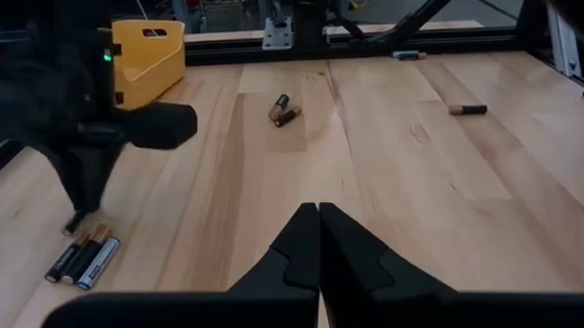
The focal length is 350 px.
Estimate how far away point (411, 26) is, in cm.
57.2
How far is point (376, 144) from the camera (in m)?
0.382
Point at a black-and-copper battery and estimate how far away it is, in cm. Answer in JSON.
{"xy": [100, 236], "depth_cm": 28.8}
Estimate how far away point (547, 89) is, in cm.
46.6
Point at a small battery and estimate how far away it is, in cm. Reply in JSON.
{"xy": [85, 283], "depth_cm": 25.3}
